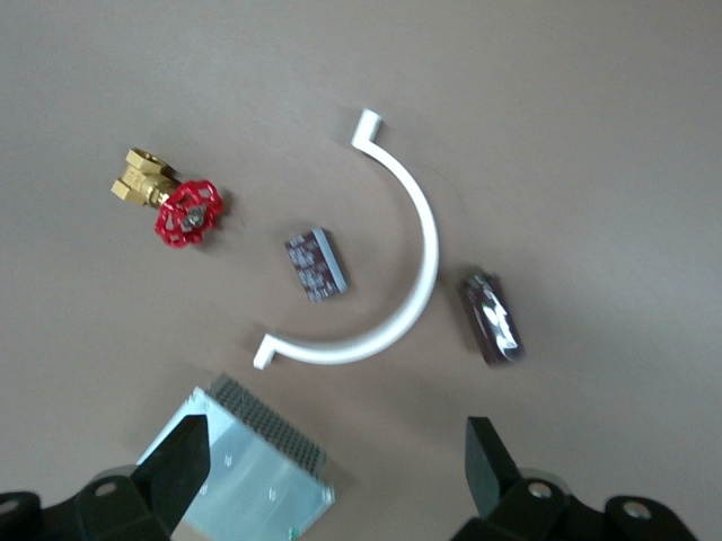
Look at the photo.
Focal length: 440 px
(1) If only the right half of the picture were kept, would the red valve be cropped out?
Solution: yes
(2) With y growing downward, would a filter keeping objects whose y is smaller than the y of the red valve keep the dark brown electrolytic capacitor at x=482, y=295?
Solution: no
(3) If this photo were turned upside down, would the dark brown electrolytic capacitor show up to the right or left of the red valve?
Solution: left
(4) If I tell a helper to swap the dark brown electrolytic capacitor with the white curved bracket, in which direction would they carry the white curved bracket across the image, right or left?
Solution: right
